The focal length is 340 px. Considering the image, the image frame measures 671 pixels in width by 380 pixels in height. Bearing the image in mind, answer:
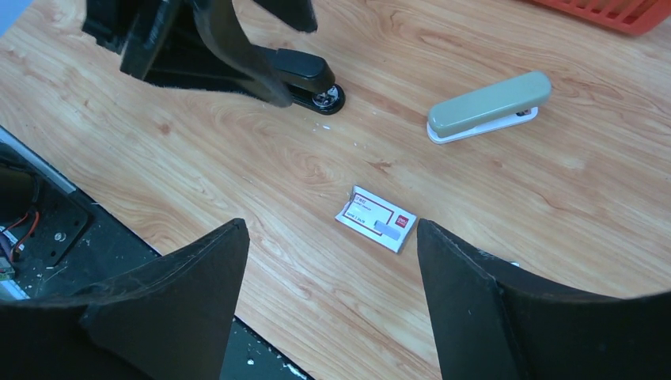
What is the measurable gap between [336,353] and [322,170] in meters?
0.176

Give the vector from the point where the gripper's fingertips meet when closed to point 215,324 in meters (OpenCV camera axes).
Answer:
(-0.032, 0.027, -0.038)

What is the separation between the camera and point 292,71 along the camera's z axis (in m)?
0.328

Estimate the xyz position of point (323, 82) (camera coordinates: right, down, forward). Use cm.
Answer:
(-0.9, -10.1, 32.6)

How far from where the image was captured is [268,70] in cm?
16.6

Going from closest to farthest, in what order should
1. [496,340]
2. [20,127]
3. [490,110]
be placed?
[496,340] → [490,110] → [20,127]

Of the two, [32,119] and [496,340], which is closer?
[496,340]

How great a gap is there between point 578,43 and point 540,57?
40mm

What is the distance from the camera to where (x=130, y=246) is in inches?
14.58

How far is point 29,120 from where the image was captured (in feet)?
1.475

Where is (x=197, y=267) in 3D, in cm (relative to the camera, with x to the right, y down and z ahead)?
(-3.8, 2.3, 9.7)

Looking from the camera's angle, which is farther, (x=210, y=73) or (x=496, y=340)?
(x=210, y=73)

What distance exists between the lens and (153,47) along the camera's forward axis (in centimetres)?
13.5

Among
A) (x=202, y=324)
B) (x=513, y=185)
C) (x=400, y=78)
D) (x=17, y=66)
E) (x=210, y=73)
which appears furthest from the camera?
(x=17, y=66)

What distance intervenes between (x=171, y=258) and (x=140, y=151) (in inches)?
14.22

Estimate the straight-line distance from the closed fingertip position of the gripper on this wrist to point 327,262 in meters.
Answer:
0.189

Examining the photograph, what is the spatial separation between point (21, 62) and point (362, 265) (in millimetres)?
560

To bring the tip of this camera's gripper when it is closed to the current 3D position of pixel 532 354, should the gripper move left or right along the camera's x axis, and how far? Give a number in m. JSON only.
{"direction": "right", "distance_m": 0.043}

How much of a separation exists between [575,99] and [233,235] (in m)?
0.357

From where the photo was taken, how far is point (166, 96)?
1.379ft

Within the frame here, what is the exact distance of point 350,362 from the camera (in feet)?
0.992

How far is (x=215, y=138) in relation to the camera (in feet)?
1.282

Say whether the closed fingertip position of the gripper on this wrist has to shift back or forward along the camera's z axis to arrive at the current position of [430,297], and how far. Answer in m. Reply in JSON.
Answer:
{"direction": "back", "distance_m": 0.021}

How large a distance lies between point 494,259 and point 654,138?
0.332 metres

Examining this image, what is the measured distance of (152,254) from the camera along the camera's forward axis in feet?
1.194

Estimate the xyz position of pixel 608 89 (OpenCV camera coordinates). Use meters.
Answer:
(0.269, -0.096, 0.327)

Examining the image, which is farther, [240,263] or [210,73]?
[210,73]
